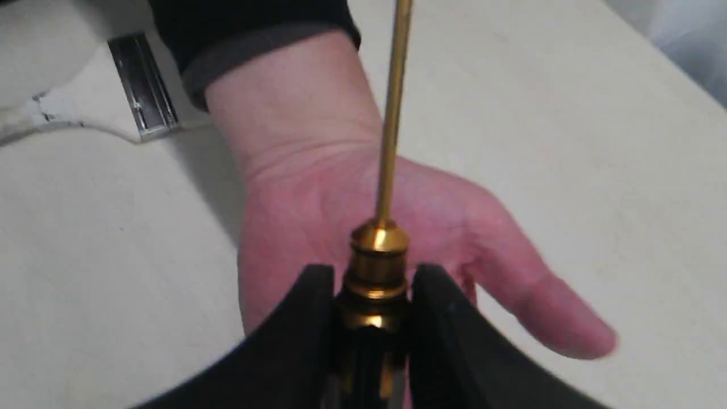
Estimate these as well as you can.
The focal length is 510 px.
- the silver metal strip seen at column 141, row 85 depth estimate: 0.409 m
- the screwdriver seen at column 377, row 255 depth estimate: 0.100 m
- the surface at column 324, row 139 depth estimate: 0.201 m
